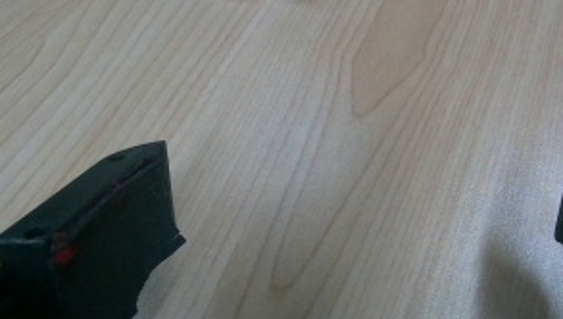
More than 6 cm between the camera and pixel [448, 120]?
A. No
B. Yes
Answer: B
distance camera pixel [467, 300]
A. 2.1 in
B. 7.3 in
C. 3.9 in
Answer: C
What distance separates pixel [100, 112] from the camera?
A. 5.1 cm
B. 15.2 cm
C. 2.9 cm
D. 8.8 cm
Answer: B
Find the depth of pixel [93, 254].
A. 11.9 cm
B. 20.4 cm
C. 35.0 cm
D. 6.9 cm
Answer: D
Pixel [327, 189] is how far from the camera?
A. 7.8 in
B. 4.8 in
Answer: B
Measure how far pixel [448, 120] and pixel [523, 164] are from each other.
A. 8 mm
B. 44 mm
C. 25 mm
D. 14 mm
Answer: C
